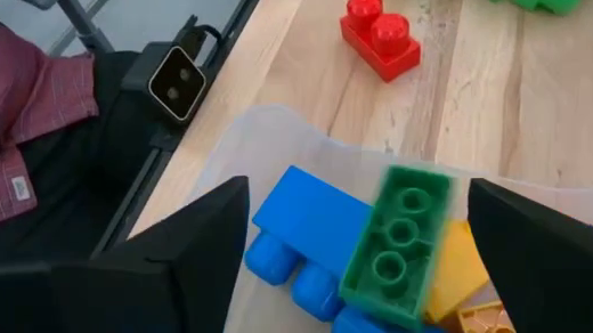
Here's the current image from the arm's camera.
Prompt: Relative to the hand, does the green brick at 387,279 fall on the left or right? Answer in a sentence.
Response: Relative to the gripper, the green brick at 387,279 is on the right.

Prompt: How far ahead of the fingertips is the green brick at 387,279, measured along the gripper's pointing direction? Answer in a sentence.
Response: The green brick at 387,279 lies ahead of the gripper tips, along the gripper axis, by 22 millimetres.

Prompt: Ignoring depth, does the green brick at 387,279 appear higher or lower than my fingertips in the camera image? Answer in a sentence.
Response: In the camera image, the green brick at 387,279 appears lower than the fingertips.

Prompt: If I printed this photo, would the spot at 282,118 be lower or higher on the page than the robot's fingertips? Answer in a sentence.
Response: The spot at 282,118 is higher in the photo.

